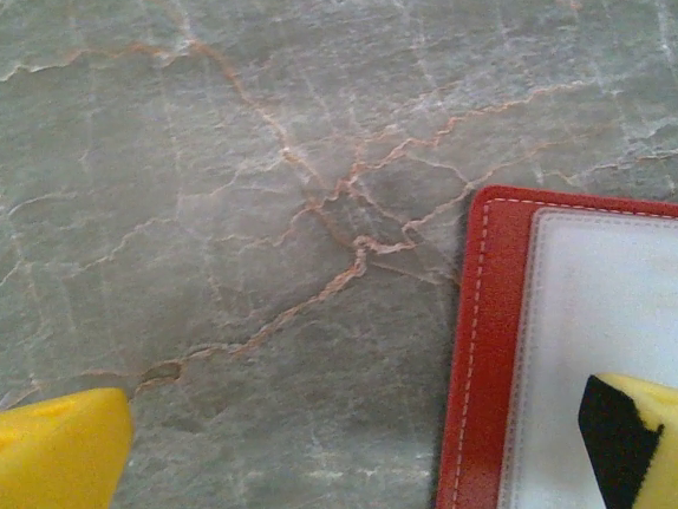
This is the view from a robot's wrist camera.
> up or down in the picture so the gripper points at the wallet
up
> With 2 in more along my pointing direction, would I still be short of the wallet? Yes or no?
No.
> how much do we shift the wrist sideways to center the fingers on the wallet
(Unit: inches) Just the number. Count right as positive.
2.1
